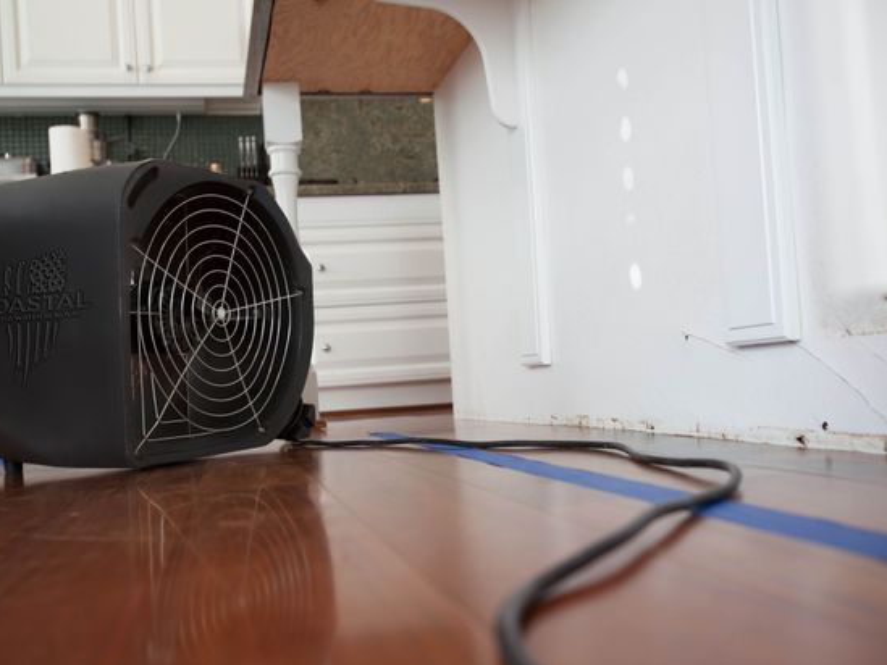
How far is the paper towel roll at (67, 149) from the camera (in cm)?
360.5
